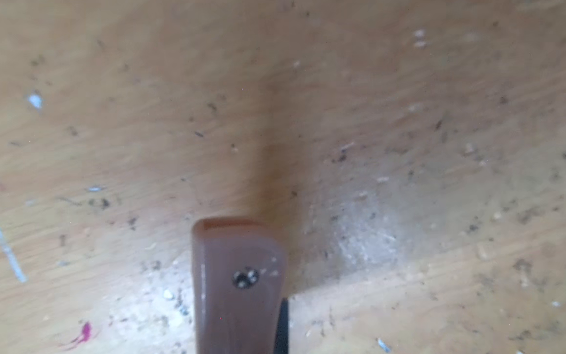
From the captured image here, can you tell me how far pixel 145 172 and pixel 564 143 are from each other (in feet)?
0.39

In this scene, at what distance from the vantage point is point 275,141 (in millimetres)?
98

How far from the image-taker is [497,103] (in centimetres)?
10.0

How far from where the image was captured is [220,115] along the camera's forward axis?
0.10 metres

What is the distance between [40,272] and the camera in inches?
4.06

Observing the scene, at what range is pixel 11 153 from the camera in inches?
3.62

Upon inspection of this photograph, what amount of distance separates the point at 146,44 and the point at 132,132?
0.02 metres

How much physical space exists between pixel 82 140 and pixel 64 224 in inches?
1.12

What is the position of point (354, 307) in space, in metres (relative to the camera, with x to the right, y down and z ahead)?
(0.024, 0.042, 0.115)

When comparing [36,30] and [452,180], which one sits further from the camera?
[452,180]

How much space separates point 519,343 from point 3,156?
0.18m

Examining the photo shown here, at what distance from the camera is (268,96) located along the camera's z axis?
9.5cm

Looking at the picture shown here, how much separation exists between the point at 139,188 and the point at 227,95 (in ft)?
0.13

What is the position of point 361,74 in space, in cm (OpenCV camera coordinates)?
(2.0, -2.5, 9.5)

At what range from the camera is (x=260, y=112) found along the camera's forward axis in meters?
0.10

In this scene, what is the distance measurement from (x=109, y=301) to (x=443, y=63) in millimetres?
125

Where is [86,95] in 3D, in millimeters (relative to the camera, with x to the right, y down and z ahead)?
(-58, -22, 90)

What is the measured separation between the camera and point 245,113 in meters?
0.10

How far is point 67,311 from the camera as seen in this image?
0.11m
